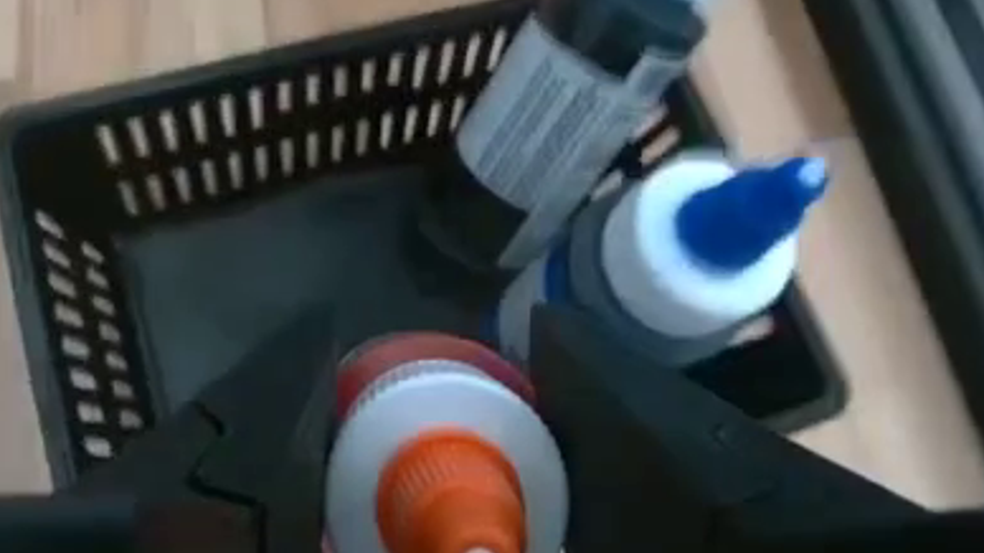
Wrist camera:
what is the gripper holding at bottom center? It's a bottle with a white cap and an orange nozzle.
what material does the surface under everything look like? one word Wood
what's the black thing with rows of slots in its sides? It's a plastic basket.
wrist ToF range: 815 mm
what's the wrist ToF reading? 815 mm
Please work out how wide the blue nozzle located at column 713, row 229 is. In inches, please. 0.5 in
